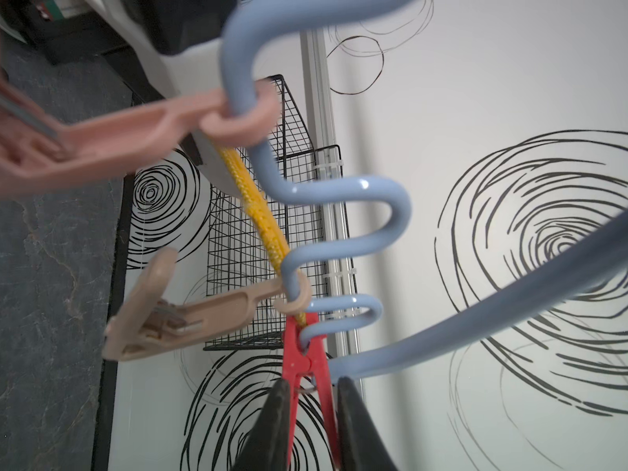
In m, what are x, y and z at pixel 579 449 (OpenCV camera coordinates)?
(0.281, 0.210, 0.279)

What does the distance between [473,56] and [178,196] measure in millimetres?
572

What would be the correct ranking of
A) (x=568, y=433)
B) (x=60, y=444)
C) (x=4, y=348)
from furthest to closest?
(x=60, y=444) → (x=4, y=348) → (x=568, y=433)

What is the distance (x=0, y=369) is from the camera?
307mm

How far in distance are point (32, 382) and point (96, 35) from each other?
0.422m

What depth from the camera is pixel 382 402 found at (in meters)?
0.348

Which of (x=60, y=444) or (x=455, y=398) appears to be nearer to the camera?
(x=455, y=398)

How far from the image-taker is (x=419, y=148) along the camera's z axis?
40.9 cm

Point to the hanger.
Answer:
(238, 52)

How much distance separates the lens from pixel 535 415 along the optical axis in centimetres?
29.6

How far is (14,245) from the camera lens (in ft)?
1.104

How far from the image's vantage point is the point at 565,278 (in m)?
0.073

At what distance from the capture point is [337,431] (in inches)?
3.57

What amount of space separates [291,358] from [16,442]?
43.7cm

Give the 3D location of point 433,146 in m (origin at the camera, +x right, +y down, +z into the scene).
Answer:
(0.184, -0.127, 0.403)

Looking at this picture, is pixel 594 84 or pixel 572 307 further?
pixel 594 84

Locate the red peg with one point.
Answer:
(303,363)

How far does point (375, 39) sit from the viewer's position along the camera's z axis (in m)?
0.484

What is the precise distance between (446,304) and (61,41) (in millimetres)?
404
